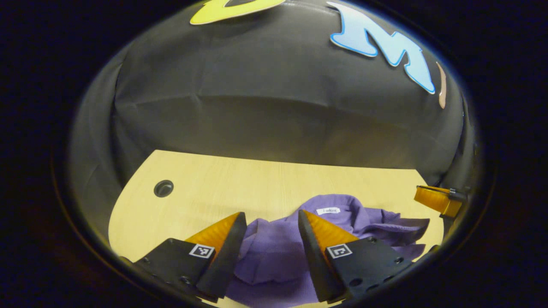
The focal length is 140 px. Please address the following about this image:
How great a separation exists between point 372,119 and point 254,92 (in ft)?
1.006

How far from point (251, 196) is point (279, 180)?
80 mm

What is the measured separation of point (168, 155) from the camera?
33.1 centimetres

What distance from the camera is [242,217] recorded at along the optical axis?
13.9 cm

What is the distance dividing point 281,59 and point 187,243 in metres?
0.338

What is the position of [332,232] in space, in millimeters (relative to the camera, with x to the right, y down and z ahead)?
(50, 73, 94)

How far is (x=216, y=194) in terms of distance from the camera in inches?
10.13

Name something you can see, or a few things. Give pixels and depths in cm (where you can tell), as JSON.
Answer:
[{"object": "white tag", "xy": [327, 210], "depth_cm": 24.1}, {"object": "purple knitted garment", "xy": [274, 250]}, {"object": "pale wooden table", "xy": [239, 184], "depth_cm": 29.0}]

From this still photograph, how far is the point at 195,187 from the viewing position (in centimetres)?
26.3

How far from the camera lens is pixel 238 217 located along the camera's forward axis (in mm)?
133

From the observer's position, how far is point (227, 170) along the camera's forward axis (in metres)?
0.322

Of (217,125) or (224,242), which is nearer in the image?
(224,242)

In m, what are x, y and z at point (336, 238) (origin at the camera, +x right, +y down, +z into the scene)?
(0.050, 0.073, 0.082)

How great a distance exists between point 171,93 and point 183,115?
0.084 metres

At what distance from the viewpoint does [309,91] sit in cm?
26.0

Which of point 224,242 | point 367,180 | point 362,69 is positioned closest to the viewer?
point 224,242

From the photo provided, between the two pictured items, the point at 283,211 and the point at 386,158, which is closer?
the point at 283,211

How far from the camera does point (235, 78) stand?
0.238 meters
